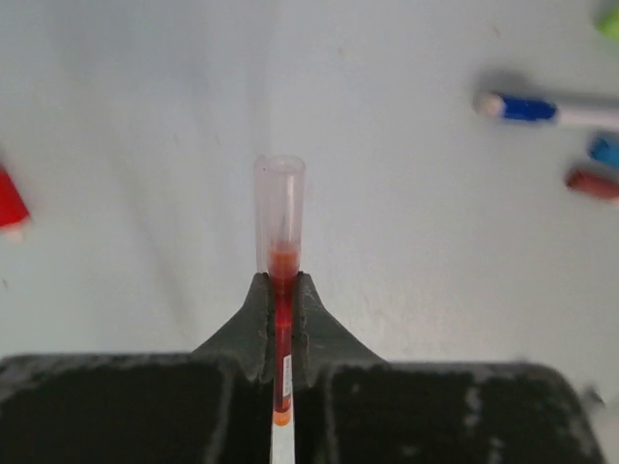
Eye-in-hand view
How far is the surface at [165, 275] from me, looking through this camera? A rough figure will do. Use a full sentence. The surface at [165, 275] sits 217 millimetres from the camera.
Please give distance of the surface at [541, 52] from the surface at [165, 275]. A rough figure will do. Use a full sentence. The surface at [541, 52] and the surface at [165, 275] sit about 221 millimetres from each other.
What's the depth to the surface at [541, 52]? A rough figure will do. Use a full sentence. The estimated depth of the surface at [541, 52] from the camera is 209 millimetres.
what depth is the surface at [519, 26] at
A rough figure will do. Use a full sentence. The camera sees the surface at [519, 26] at a depth of 202 millimetres.
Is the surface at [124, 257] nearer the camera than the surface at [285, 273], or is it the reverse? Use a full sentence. In this photo, of the surface at [124, 257] and the surface at [285, 273], the one closer to the camera is the surface at [285, 273].
